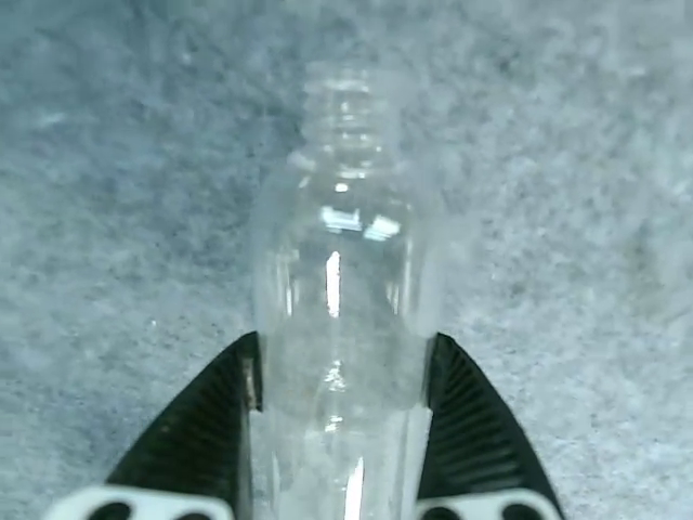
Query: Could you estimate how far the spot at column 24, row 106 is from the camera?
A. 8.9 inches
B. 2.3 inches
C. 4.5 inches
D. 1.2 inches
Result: C. 4.5 inches
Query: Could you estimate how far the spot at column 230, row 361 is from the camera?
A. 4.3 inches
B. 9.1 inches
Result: A. 4.3 inches
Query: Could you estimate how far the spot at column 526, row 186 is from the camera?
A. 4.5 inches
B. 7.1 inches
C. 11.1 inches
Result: A. 4.5 inches
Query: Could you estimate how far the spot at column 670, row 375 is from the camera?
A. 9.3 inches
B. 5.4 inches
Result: B. 5.4 inches
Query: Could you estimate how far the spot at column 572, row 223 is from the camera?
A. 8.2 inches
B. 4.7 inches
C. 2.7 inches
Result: B. 4.7 inches
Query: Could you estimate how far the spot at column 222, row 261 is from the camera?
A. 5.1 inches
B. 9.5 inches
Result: A. 5.1 inches
